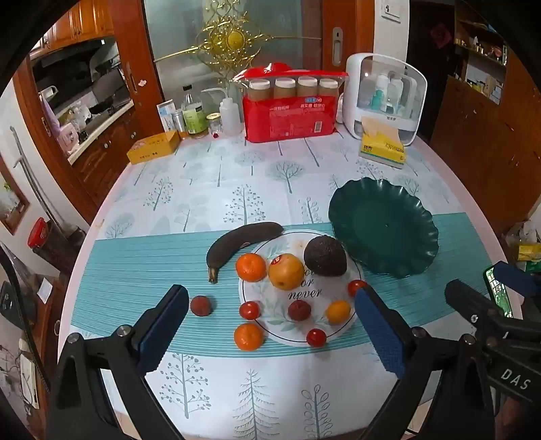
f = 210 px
<question>If you measured from the camera, would point (397, 164) or point (376, 385) be closer? Tell me briefly.</question>
<answer>That would be point (376, 385).</answer>
<question>Length of the straight line joining point (321, 111) and point (168, 101)? Tell me briefly.</question>
<answer>approx 0.541 m</answer>
<question>Relative to the camera, is point (445, 257) farther off than point (307, 403)?</question>
<answer>yes</answer>
<question>Say the depth of point (238, 188). Tell me briefly.</question>
<answer>It's 0.459 m away.</answer>
<question>how far apart point (397, 164) and point (376, 385)
Tell me briefly.</question>
<answer>Close to 0.527 m.</answer>
